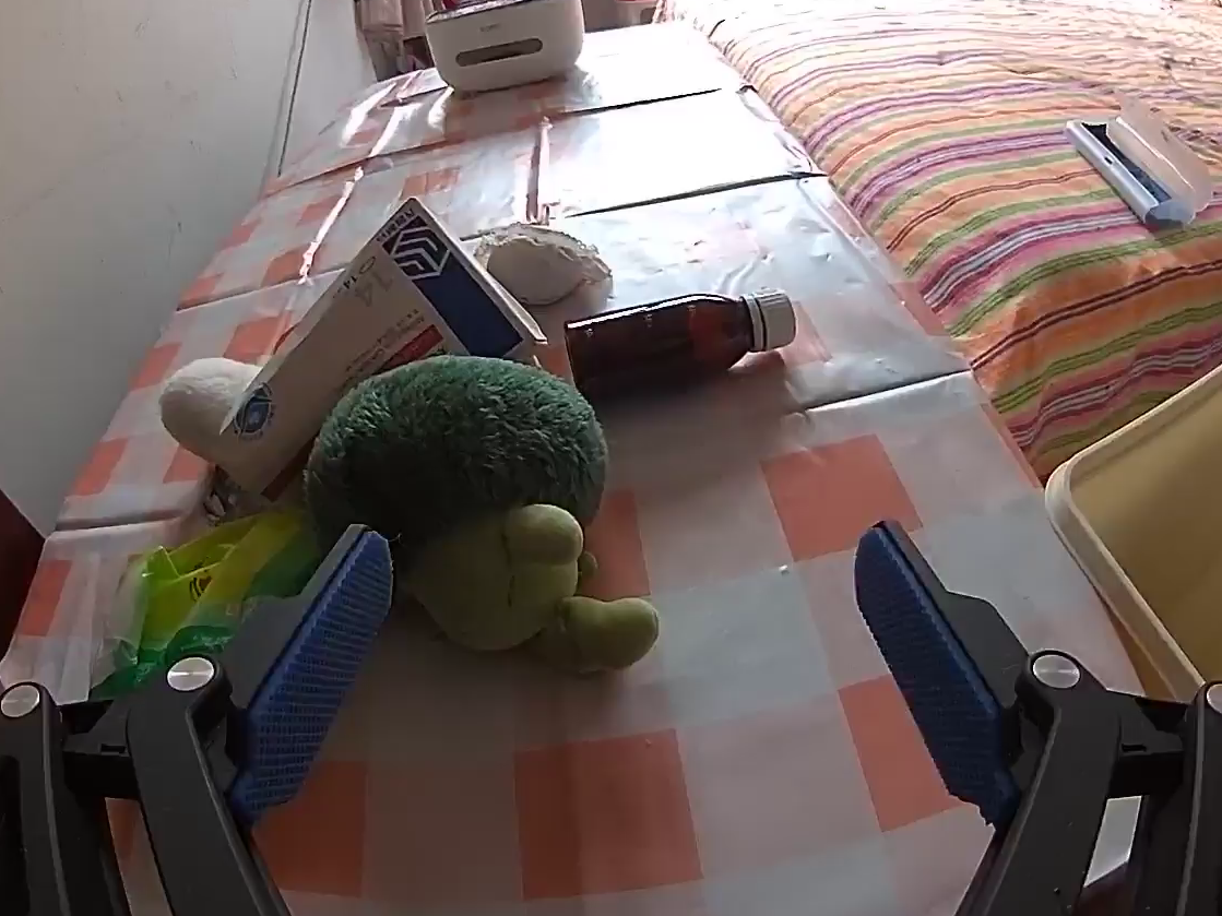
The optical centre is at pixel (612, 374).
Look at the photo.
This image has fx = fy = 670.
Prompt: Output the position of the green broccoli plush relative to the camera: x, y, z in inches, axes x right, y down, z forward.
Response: [-1.8, 1.3, 7.8]

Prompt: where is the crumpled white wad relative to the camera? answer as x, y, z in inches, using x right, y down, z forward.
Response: [-1.7, -2.2, 15.3]

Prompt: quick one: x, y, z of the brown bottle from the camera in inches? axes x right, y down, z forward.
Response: [1.0, -0.5, 12.6]

